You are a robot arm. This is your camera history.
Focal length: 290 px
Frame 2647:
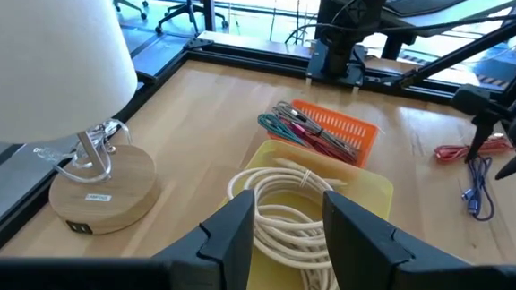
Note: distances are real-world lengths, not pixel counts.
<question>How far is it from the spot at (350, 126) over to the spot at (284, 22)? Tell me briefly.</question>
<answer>About 289.6 centimetres, straight-line.</answer>
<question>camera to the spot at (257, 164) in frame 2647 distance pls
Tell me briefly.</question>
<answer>Approximately 40.4 centimetres.</answer>
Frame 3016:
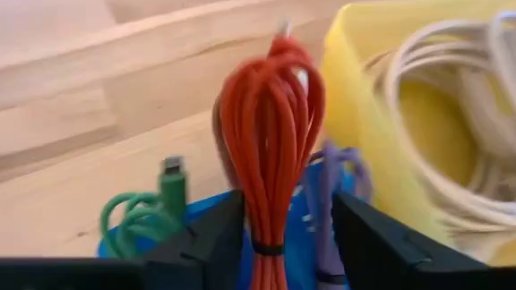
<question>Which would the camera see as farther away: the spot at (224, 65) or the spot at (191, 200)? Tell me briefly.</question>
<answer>Probably the spot at (224, 65).</answer>
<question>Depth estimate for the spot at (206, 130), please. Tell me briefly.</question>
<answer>20.1 centimetres.</answer>
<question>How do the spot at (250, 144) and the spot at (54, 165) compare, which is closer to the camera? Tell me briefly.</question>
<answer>Pretty sure it's the spot at (250, 144).</answer>
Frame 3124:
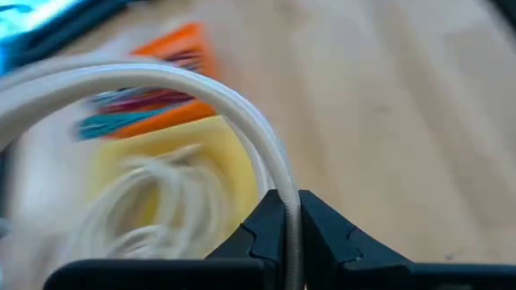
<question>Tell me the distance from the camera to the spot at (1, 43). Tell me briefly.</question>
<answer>Around 60.7 centimetres.</answer>
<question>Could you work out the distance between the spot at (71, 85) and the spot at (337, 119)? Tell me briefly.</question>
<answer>Approximately 24.2 centimetres.</answer>
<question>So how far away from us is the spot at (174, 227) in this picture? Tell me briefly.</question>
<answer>Somewhere near 26.6 centimetres.</answer>
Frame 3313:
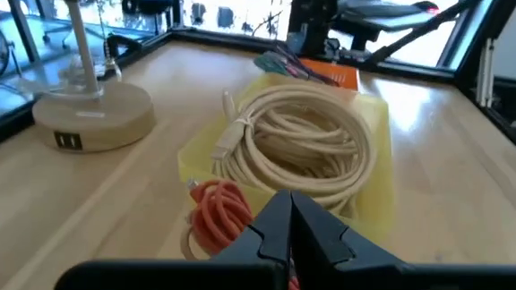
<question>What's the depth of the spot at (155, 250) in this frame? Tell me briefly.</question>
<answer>Roughly 24.9 centimetres from the viewpoint.</answer>
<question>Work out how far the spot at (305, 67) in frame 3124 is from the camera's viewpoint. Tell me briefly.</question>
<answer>Looks like 33.1 centimetres.</answer>
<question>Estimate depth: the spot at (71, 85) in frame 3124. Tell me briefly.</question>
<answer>Around 10.5 centimetres.</answer>
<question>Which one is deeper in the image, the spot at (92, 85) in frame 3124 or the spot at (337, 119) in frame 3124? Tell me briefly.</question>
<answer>the spot at (337, 119) in frame 3124</answer>
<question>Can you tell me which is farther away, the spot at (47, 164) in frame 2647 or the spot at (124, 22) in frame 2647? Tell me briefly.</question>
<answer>The spot at (124, 22) in frame 2647 is further.</answer>
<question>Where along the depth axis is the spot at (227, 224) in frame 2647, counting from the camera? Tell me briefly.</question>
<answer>That's 7.5 centimetres.</answer>
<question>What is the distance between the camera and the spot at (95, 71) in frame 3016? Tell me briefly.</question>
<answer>Roughly 20.4 centimetres from the viewpoint.</answer>
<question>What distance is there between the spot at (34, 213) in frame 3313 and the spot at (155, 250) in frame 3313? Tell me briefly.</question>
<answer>I get 12.4 centimetres.</answer>
